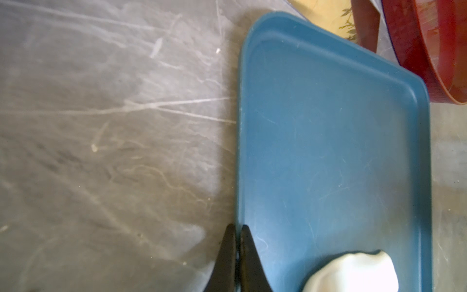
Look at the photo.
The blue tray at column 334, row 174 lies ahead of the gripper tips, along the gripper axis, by 1.8 inches.
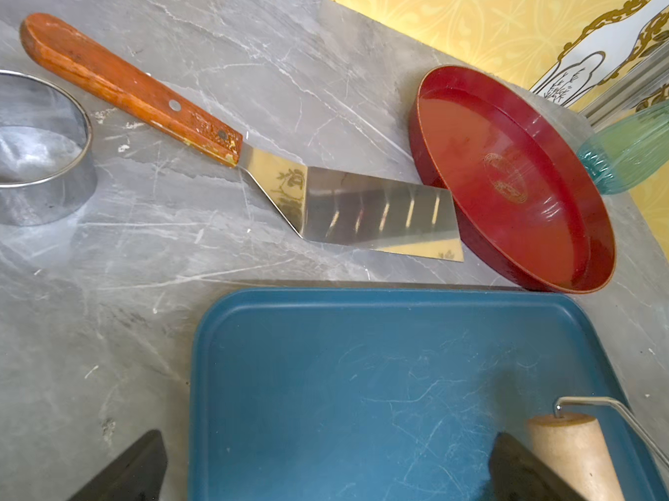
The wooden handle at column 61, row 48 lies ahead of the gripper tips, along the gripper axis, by 5.2 inches.
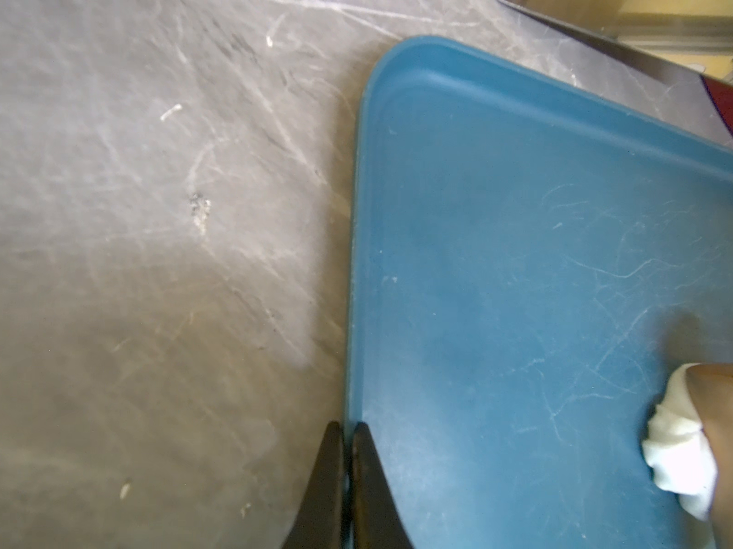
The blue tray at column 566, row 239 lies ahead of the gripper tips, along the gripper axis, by 2.5 inches.
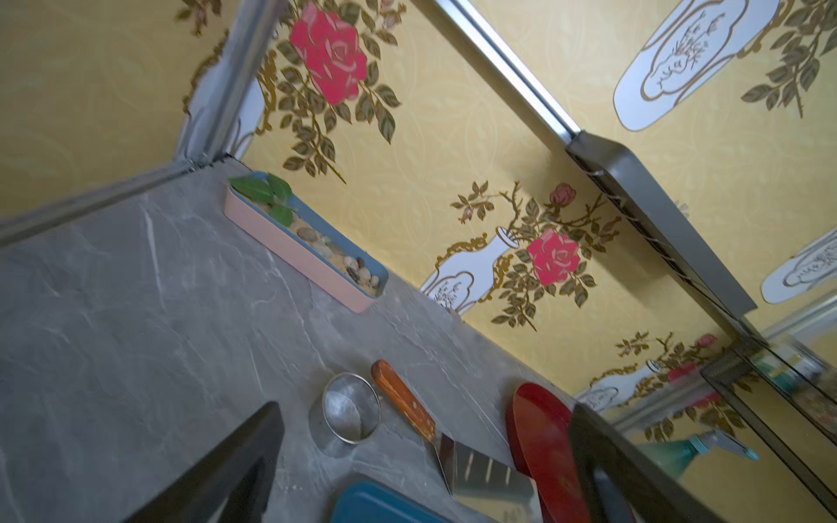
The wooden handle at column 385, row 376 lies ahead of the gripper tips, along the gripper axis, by 7.0 inches.
